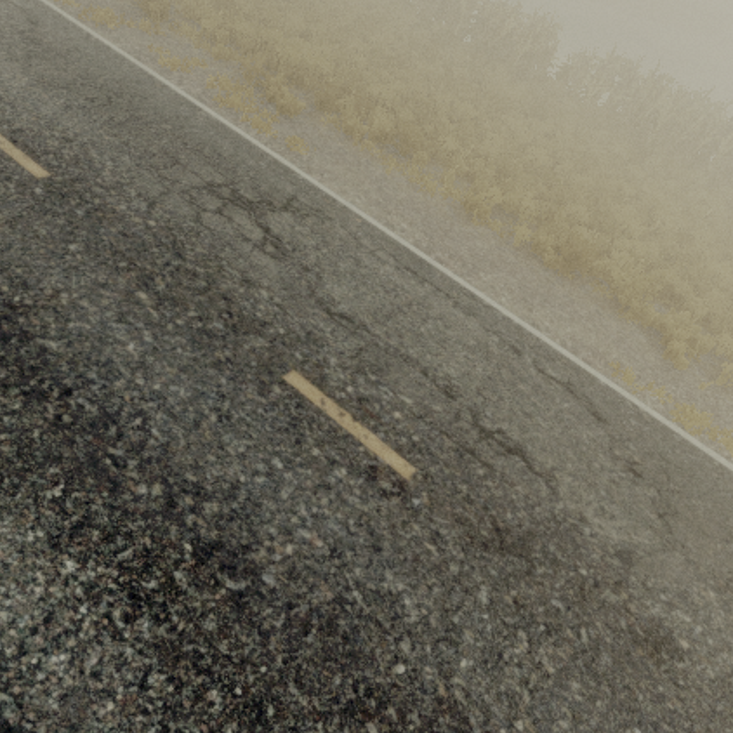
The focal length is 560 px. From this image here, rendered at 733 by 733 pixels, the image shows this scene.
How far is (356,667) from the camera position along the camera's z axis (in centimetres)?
414

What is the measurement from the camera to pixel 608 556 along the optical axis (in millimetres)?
5552

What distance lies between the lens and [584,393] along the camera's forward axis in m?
7.37

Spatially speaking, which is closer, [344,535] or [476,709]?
[476,709]

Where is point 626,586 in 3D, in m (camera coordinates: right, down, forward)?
(2.46, 2.07, 5.38)

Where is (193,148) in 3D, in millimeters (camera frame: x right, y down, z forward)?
(-2661, -3360, 8402)

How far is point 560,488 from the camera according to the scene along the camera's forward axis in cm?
596

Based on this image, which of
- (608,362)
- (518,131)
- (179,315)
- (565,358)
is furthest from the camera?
(518,131)

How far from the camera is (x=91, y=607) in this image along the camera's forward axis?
3878mm

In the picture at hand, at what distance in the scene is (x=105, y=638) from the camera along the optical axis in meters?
3.79

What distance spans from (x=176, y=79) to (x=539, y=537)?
10.1m

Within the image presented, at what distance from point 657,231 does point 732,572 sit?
8.92 metres

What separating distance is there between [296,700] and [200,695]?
65cm

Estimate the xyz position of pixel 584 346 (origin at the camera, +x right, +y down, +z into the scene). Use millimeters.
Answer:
(3296, -317, 8482)

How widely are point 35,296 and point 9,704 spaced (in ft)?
11.9

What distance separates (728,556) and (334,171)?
8038 mm

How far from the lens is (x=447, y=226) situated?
9741 mm

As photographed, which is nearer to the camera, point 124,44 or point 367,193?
point 367,193

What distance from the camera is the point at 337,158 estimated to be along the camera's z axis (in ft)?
33.5

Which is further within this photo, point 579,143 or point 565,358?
point 579,143

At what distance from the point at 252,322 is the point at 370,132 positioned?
6685 mm

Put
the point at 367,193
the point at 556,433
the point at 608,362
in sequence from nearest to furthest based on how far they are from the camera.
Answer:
the point at 556,433
the point at 608,362
the point at 367,193

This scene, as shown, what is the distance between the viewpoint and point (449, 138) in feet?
39.0
